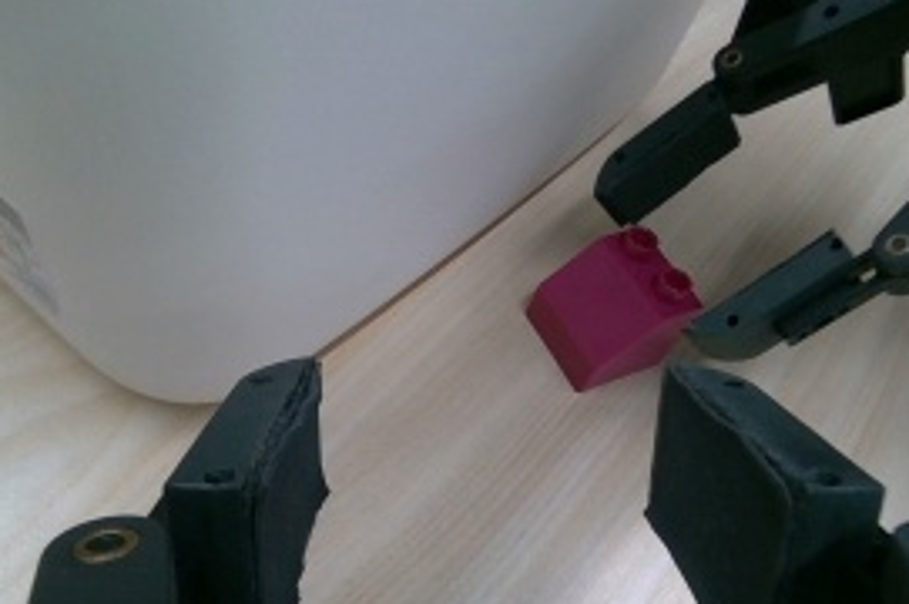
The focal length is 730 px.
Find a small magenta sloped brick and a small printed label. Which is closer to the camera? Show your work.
Small magenta sloped brick: at (615, 307), depth ≈ 20.1 cm
Small printed label: at (1, 223), depth ≈ 14.4 cm
Depths: 14.4 < 20.1
Closer to the camera: small printed label
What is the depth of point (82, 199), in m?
0.121
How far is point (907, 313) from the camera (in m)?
0.258
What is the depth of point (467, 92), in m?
0.162
